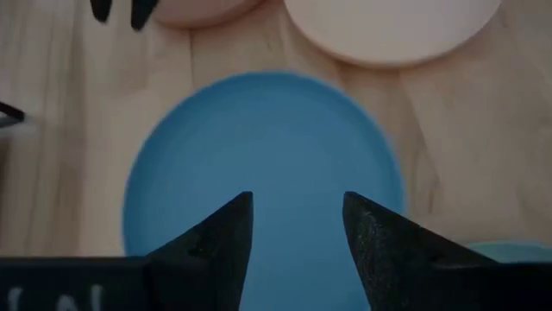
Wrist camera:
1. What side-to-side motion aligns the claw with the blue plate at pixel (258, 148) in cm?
Taken left-right from the claw, the blue plate at pixel (258, 148) is located 2.7 centimeters to the left.
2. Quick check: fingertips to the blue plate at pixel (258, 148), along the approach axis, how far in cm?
In the gripper's forward direction, the gap from the tips to the blue plate at pixel (258, 148) measures 12.1 centimeters.
